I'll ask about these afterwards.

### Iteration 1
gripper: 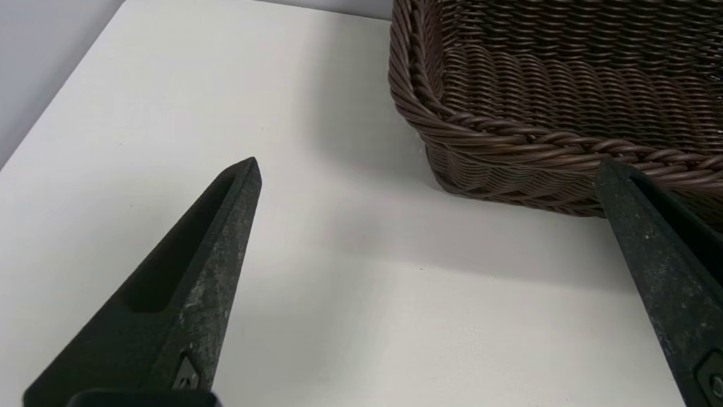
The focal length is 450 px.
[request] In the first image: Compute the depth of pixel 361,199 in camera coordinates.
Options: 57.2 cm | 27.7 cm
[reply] 27.7 cm
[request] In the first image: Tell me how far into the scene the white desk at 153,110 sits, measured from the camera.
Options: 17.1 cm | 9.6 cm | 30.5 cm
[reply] 30.5 cm

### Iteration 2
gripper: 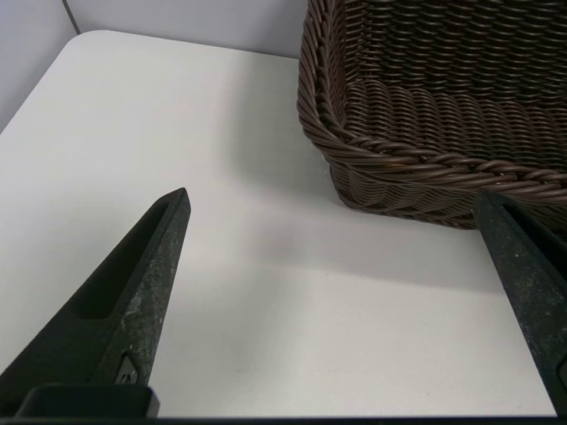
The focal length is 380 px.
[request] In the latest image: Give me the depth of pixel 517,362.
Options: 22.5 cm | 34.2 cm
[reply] 22.5 cm
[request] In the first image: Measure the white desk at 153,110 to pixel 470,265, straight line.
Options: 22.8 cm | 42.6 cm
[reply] 22.8 cm
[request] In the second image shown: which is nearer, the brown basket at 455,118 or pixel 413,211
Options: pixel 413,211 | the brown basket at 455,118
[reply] pixel 413,211
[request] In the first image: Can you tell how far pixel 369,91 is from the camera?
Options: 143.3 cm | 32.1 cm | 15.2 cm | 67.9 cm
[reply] 32.1 cm
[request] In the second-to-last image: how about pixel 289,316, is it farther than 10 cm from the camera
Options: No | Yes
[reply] Yes
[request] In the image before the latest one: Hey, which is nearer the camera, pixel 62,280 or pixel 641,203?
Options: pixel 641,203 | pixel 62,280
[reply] pixel 641,203
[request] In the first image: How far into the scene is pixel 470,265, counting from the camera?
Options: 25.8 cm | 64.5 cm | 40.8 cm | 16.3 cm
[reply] 25.8 cm
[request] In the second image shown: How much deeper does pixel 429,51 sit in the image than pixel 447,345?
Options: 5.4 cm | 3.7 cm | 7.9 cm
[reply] 7.9 cm
